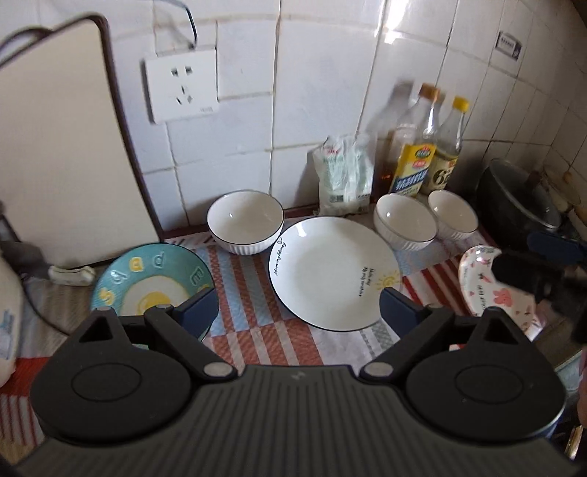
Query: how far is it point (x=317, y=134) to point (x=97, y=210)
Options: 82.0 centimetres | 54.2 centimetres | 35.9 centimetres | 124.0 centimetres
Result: 35.9 centimetres
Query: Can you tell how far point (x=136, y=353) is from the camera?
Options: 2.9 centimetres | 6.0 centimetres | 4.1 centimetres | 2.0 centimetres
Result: 6.0 centimetres
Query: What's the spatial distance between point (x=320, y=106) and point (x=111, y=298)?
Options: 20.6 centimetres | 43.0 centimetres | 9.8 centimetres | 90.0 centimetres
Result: 43.0 centimetres
